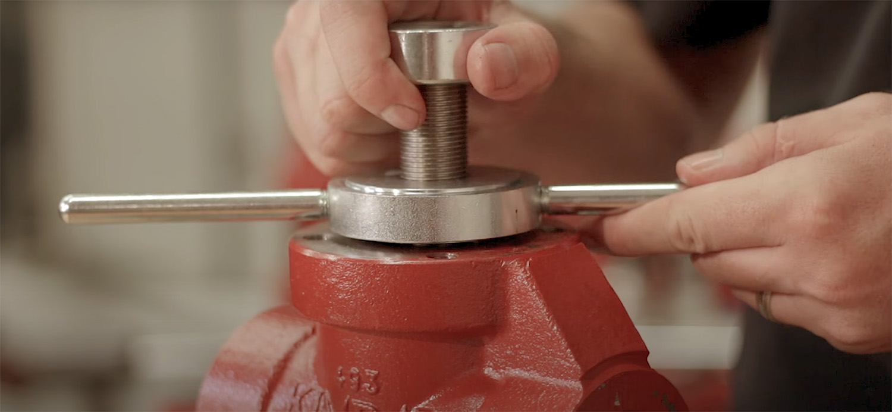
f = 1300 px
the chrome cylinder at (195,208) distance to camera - 47.2 centimetres
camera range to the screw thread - 46.6 centimetres
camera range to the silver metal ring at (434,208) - 44.4 centimetres
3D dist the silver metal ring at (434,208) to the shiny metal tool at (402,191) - 1.3 centimetres
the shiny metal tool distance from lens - 44.9 centimetres
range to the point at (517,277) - 43.8 centimetres
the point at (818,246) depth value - 45.7 centimetres
